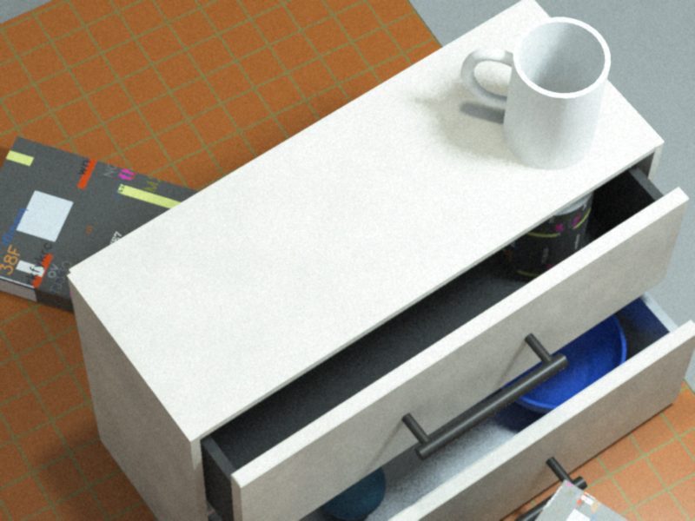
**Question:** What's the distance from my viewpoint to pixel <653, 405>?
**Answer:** Around 179 cm

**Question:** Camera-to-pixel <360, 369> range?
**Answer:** Around 168 cm

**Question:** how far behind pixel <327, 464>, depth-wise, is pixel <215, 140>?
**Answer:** Around 39 cm

